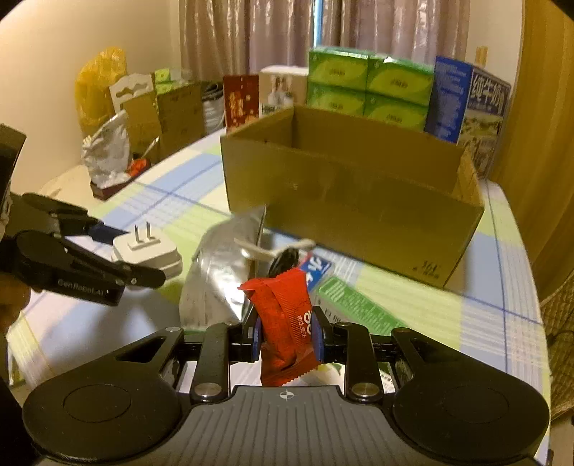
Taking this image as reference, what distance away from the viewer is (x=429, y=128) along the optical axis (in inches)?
18.62

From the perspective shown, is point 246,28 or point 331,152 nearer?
point 331,152

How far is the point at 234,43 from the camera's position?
4.199ft

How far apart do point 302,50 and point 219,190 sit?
1.302 meters

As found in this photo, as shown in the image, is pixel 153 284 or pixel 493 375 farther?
pixel 153 284

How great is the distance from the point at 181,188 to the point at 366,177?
0.353 m

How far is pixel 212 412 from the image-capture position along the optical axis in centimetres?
4.9

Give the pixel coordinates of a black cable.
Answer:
[283, 260]

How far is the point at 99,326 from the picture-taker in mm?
252

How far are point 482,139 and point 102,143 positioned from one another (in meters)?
1.377

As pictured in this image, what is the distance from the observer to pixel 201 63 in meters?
1.537

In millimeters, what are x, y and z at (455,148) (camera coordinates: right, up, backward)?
(281, 165, -361)

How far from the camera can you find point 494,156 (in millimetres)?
514

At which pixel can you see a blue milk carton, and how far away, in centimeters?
[466,104], 37.4 centimeters

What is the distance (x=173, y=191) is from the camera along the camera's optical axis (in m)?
0.470

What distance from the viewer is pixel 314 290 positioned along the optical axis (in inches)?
9.69

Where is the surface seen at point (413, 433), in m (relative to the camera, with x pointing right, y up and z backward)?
(0.026, -0.037, -0.040)

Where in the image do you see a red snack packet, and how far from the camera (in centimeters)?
[283, 323], 12.7 centimeters

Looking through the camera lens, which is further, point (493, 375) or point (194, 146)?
point (194, 146)

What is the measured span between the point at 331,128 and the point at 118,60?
4.897ft
